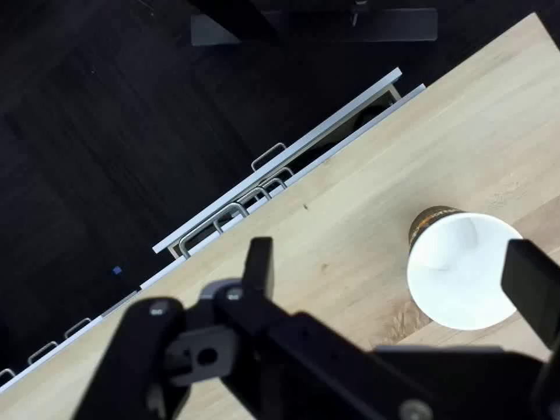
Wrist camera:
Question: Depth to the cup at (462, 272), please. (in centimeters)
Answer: Roughly 38.9 cm

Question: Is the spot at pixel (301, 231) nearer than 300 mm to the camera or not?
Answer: No

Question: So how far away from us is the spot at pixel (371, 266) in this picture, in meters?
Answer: Roughly 0.426 m

